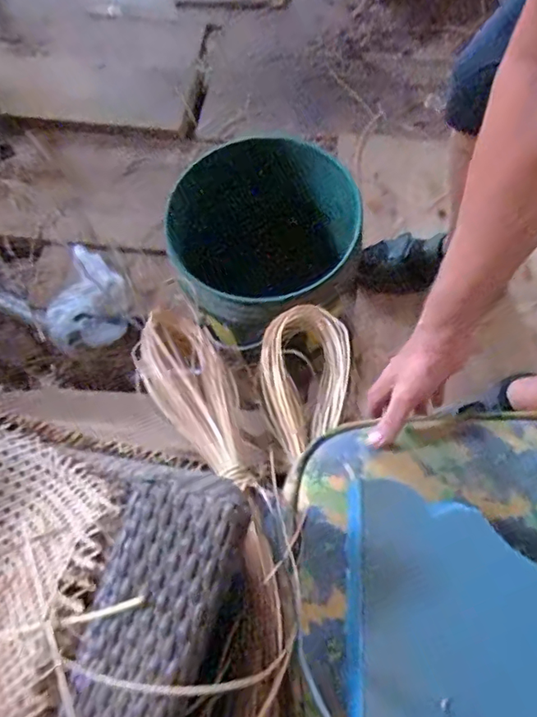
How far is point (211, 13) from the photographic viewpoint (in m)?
1.390

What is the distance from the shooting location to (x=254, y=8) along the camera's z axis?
4.499ft

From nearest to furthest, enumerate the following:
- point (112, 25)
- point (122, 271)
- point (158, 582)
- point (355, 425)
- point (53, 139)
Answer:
point (158, 582)
point (355, 425)
point (122, 271)
point (53, 139)
point (112, 25)

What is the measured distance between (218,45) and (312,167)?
0.722 m

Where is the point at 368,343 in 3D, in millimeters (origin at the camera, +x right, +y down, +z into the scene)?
(192, -27, 980)

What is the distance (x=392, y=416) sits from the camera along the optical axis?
511 millimetres

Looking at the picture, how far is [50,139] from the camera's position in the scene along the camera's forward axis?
1.199 meters

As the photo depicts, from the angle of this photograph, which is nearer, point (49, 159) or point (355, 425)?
point (355, 425)

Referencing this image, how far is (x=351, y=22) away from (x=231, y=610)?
1415 millimetres

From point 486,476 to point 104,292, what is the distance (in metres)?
0.824

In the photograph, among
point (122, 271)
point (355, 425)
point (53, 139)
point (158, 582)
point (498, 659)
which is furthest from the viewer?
point (53, 139)

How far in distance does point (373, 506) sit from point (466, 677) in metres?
0.161

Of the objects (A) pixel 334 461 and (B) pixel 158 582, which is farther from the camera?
(A) pixel 334 461

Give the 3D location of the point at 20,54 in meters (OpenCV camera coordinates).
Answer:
(-0.621, -0.757, 1.329)

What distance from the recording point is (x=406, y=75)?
1282 mm

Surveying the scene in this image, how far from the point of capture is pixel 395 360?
53.9 centimetres

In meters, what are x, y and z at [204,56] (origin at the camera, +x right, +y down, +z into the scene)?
(-0.154, -0.730, 1.284)

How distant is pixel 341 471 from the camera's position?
19.95 inches

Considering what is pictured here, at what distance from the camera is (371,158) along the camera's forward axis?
1176mm

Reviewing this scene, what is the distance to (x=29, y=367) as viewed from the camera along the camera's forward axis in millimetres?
1076

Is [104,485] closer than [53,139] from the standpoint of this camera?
Yes

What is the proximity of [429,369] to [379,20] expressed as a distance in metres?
1.211

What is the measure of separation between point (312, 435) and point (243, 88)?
98.1 centimetres
